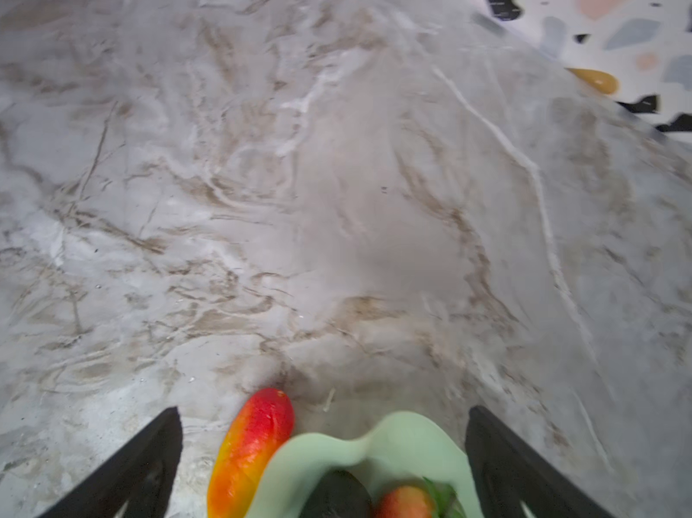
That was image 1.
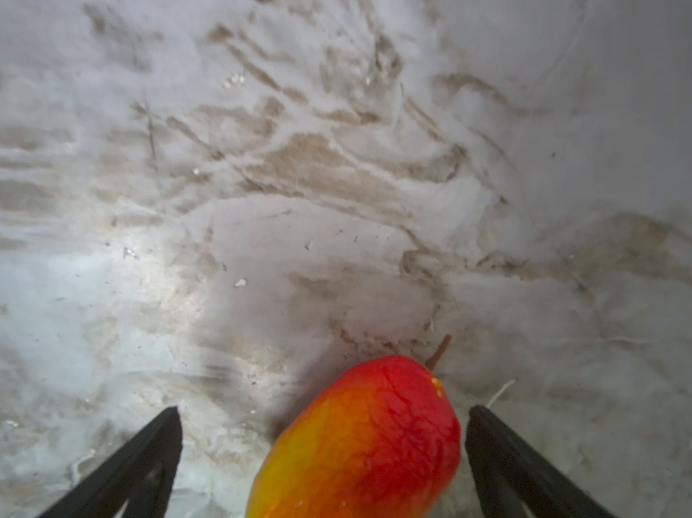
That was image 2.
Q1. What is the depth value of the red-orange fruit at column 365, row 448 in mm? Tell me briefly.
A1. 82 mm, roughly.

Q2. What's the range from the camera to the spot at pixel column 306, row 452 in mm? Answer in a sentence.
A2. The camera is 87 mm from the spot at pixel column 306, row 452.

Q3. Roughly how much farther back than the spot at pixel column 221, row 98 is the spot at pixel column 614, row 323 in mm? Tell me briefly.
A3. by 39 mm

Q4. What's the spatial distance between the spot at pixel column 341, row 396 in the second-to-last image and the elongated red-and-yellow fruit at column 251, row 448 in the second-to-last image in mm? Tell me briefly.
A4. Around 79 mm.

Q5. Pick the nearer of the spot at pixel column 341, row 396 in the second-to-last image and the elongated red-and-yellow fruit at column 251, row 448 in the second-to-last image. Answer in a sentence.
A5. The elongated red-and-yellow fruit at column 251, row 448 in the second-to-last image is closer to the camera.

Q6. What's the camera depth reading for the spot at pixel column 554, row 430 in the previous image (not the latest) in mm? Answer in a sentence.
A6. The depth is 266 mm.

